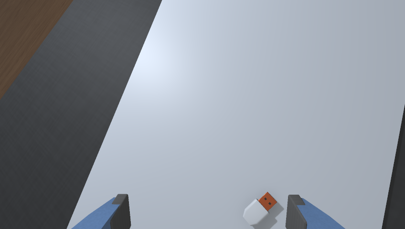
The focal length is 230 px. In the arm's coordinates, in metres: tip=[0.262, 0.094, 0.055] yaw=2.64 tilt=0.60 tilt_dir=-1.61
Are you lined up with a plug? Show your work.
Plug: pixel (259, 209)
Where the gripper would land if it went straight down: (245, 195)
Gap right in the image ≈ 0.012 m
Gap up in the image ≈ -0.012 m
Image right, in the arm's axes = (cos(yaw), sin(yaw)) = (cos(2.64), sin(2.64)) = (-0.877, 0.481)
Image up, in the arm's axes = (-sin(yaw), cos(yaw)) = (-0.481, -0.877)
Move = gap right × image right + gap up × image up = 0.012 × (-0.877, 0.481) + (-0.012) × (-0.481, -0.877) = (-0.005, 0.016) m
Goal = tip + move = (0.262, 0.094) + (-0.005, 0.016) = (0.257, 0.110) m
Length of the move = √((-0.005)² + 0.016²) = 0.017 m
Lined up (within 0.02 m)? 0.017 < 0.02, so yes
